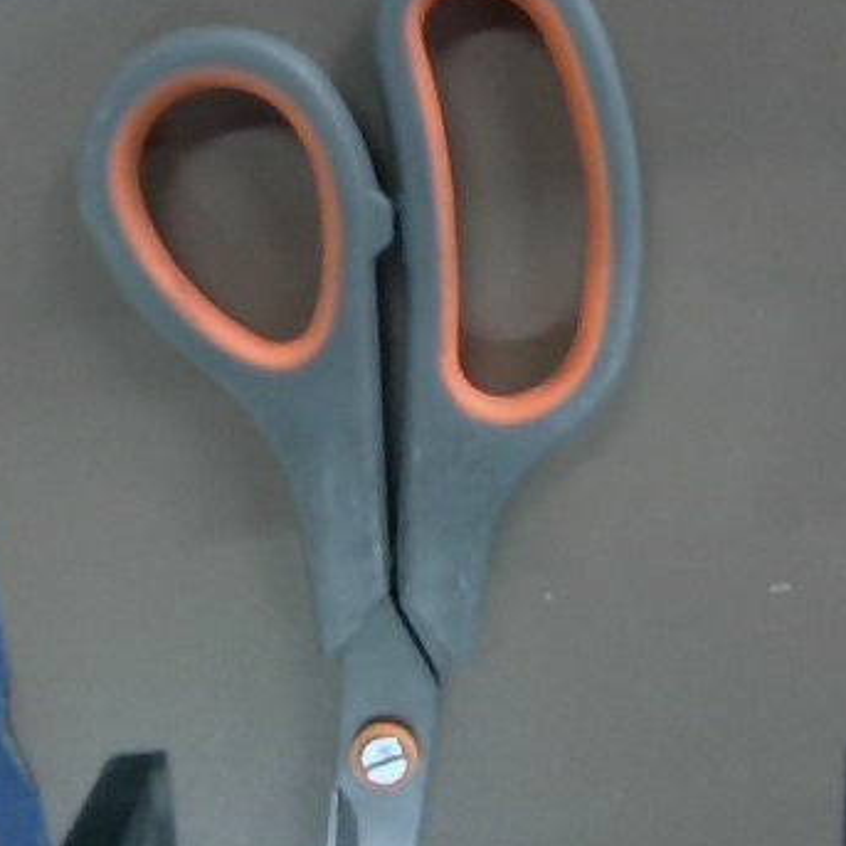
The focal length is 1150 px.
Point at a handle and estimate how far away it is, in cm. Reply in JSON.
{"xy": [469, 442], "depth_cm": 16.8}
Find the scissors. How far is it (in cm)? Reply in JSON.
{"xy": [398, 595], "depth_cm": 17.4}
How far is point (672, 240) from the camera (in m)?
0.17
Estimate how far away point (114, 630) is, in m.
0.18
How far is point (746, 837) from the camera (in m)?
0.19
